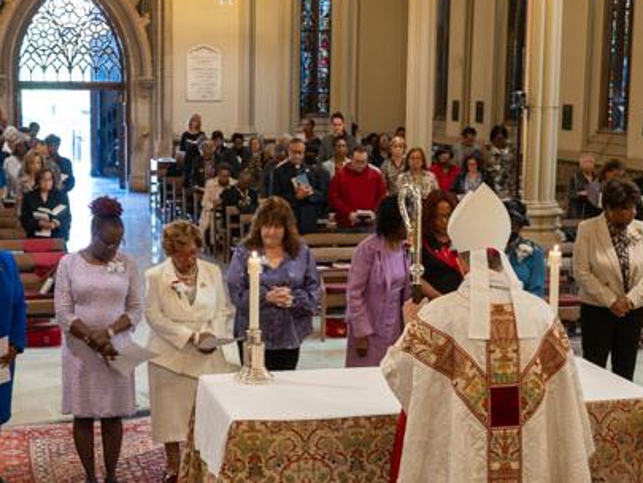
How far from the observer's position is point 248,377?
18.4 feet

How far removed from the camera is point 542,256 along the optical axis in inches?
300

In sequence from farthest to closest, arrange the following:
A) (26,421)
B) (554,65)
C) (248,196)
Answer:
(248,196) > (554,65) > (26,421)

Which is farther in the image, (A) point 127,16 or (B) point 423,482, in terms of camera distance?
(A) point 127,16

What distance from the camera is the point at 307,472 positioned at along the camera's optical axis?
504 cm

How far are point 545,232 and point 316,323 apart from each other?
83.6 inches

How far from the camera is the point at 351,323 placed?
7.07 metres

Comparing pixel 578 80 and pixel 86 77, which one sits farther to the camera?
pixel 86 77

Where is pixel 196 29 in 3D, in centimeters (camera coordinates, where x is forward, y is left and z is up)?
(2530, 237, 398)

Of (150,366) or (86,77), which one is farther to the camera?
(86,77)

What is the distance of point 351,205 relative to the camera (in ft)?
43.6

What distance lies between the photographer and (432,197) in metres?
7.12

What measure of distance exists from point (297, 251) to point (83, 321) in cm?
119

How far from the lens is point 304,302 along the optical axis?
701 cm

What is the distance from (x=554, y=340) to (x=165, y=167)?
16.9 m

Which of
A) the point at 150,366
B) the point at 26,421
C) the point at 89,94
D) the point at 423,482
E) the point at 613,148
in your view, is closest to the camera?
the point at 423,482

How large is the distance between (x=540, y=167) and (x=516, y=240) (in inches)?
145

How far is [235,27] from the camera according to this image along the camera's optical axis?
2542cm

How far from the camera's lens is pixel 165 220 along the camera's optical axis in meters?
20.4

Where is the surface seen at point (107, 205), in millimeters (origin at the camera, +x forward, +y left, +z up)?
(6845, 1101, 183)

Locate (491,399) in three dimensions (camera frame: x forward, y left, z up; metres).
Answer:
(4.62, -0.59, -0.55)

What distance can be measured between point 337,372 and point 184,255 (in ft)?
3.90

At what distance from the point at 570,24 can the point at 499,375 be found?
16332mm
